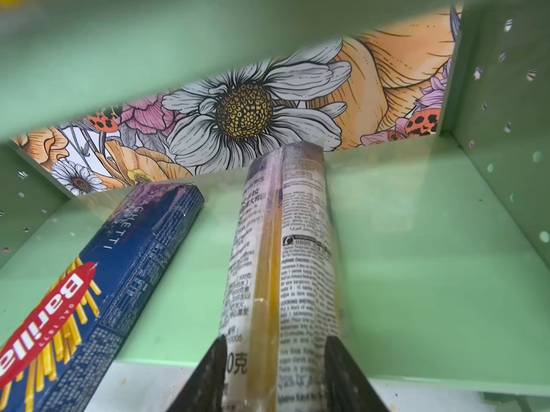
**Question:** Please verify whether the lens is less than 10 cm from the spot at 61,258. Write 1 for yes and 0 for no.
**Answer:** 0

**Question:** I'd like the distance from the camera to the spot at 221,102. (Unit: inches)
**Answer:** 14.6 in.

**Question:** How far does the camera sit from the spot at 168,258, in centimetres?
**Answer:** 19.9 cm.

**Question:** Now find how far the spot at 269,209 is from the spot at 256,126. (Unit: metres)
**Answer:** 0.260 m.

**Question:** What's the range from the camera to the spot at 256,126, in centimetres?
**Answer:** 39.1 cm.

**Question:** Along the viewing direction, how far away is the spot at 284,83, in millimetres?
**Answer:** 345 mm.

